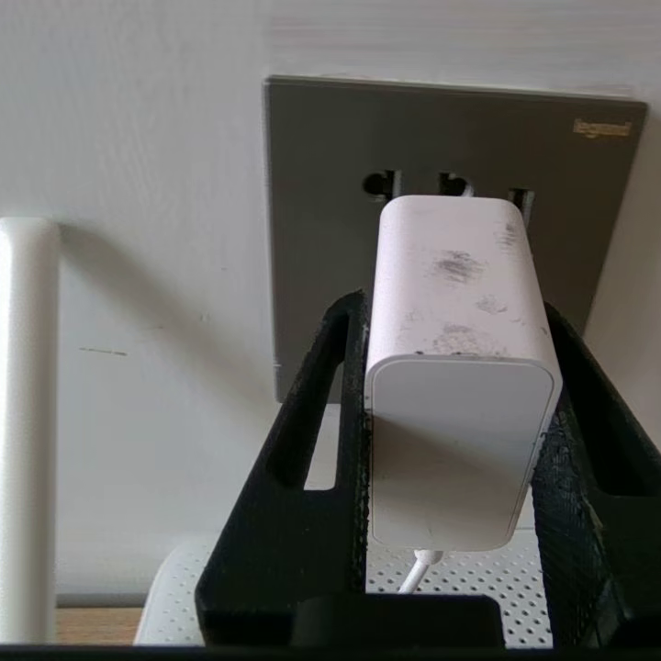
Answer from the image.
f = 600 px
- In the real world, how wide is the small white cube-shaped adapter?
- 3.0 centimeters
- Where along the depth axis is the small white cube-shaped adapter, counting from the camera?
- 9.2 centimeters
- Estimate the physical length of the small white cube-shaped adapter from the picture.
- 7.2 centimeters
